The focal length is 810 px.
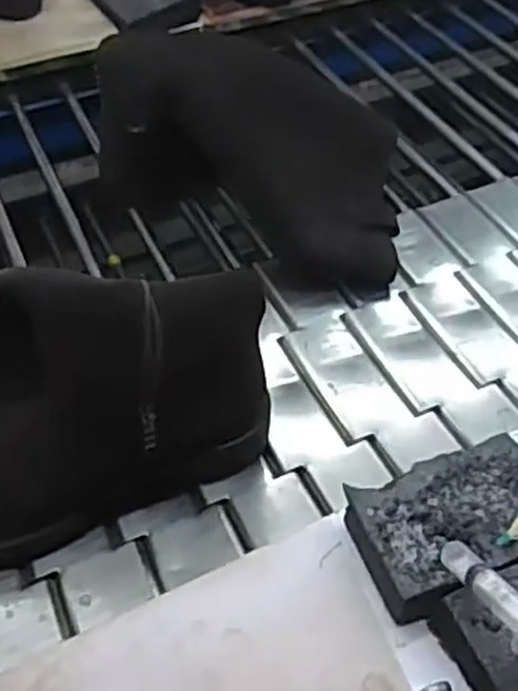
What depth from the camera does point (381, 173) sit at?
78.1cm

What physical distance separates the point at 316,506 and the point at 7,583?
8.75 inches

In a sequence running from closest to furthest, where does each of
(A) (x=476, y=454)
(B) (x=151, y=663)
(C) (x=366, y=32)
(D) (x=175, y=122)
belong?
(B) (x=151, y=663) < (A) (x=476, y=454) < (D) (x=175, y=122) < (C) (x=366, y=32)

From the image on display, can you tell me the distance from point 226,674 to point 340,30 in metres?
0.91

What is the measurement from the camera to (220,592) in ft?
1.66

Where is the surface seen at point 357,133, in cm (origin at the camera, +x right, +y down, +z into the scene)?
(9.3, -20.1, 75.3)

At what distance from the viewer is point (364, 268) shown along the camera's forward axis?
30.34 inches

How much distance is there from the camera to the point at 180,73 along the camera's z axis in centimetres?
67.3

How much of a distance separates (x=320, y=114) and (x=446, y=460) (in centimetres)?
36.9

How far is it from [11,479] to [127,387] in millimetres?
96

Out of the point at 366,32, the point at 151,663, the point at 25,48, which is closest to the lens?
the point at 151,663

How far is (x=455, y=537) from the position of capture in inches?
19.61

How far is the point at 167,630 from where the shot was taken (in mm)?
489

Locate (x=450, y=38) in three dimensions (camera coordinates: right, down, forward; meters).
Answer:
(0.264, -0.424, 1.088)

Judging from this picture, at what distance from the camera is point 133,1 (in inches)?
39.08

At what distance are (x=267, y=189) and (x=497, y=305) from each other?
9.55 inches

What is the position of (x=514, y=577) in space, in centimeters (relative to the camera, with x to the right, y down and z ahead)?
(14.8, 13.4, 47.7)

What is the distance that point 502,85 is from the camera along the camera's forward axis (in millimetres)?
1042

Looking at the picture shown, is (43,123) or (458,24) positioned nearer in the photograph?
(43,123)

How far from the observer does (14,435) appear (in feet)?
1.76

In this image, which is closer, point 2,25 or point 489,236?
point 489,236

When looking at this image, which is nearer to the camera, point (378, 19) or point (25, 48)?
point (25, 48)

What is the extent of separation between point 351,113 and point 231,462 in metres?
0.35
